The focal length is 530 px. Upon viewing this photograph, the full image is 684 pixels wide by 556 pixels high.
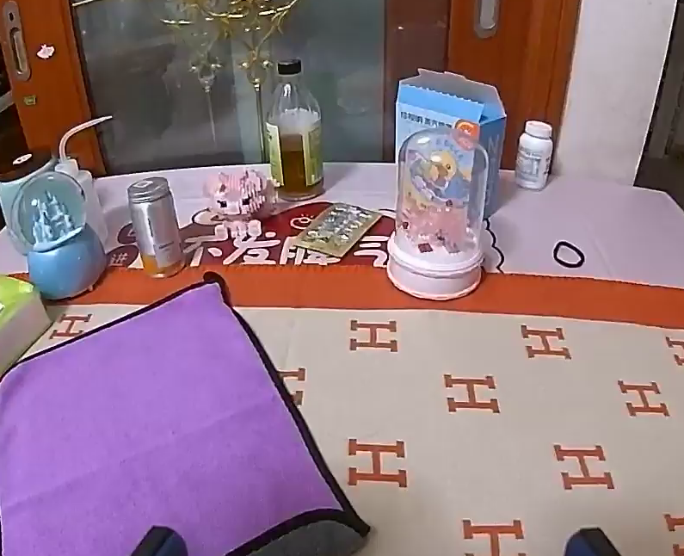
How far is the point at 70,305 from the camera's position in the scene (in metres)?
0.585

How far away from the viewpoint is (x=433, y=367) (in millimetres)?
481

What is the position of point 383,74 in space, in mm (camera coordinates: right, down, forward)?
(62, -338, 822)

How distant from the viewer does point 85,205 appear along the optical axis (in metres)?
0.579

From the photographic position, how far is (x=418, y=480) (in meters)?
0.384

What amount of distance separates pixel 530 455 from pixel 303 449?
0.189 meters

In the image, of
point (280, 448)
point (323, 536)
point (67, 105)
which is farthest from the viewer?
point (67, 105)

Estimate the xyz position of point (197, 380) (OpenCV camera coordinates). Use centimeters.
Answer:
(-13.5, 9.2, 47.0)

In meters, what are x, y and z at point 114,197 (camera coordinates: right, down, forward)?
(-0.372, -0.146, 0.811)

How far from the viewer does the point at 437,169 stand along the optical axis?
49.6 centimetres

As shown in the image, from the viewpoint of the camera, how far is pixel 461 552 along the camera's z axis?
1.088 ft

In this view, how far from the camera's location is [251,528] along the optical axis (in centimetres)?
35.1

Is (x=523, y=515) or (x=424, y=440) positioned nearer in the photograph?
(x=523, y=515)

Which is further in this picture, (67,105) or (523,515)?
(67,105)

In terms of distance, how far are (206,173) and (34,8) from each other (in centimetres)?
45.9

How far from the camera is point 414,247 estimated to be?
55.7 cm

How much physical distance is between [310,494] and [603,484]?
0.240 m

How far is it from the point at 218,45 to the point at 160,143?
221 mm

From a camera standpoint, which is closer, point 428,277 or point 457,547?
point 457,547

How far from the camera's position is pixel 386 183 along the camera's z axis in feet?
2.574

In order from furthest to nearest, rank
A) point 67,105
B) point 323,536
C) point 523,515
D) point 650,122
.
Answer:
point 67,105, point 650,122, point 523,515, point 323,536

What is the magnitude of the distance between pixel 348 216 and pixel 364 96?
10.95 inches

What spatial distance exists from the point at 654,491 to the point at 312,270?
0.426 meters
